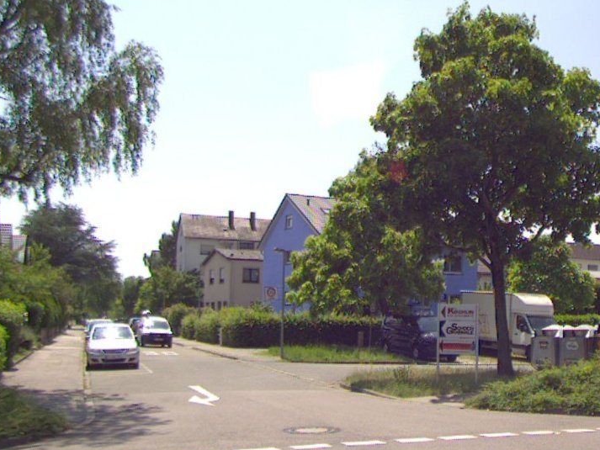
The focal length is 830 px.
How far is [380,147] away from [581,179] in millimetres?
5794

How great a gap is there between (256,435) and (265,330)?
35804 millimetres

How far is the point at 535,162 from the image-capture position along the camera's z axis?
23.0m

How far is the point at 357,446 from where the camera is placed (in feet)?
30.8

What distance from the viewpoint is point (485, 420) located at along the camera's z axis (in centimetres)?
1188

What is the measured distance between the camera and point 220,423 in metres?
11.7

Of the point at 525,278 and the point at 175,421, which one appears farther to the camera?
the point at 525,278

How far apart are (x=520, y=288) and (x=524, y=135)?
62.1 ft

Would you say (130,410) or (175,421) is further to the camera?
(130,410)

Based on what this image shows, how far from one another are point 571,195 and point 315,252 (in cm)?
1985

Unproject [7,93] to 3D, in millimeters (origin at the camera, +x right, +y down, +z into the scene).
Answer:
(-5364, -2306, 16792)

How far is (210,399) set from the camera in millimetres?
15313

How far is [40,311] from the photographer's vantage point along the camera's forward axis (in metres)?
49.4

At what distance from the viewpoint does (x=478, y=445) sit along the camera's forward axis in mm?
9192

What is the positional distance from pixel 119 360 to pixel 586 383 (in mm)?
17741

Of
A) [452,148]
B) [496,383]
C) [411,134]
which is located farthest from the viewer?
[411,134]

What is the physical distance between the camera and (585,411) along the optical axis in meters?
13.3

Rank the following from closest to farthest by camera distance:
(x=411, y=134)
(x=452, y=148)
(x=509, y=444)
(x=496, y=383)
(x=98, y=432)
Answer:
1. (x=509, y=444)
2. (x=98, y=432)
3. (x=496, y=383)
4. (x=452, y=148)
5. (x=411, y=134)

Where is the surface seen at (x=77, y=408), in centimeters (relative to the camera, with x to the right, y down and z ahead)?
(-372, 301, 1455)

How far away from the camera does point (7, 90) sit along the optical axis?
16.7 meters

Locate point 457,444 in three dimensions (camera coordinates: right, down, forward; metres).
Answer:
(1.84, 2.46, 9.35)

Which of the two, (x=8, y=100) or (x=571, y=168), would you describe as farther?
(x=571, y=168)

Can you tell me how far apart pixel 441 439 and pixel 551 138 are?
14.1m
